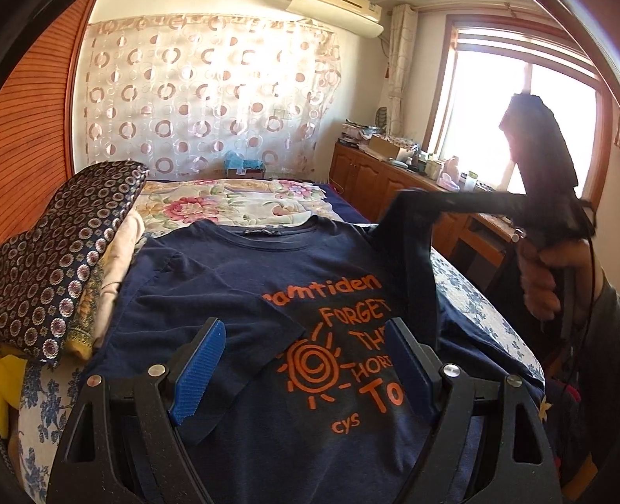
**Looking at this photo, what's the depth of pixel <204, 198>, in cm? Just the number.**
109.8

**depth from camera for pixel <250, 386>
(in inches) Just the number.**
6.8

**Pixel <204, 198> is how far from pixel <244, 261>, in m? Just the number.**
0.943

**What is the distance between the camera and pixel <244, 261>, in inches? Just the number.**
12.1

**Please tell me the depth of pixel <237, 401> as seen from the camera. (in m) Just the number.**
0.158

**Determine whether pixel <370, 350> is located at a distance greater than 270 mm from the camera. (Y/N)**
N

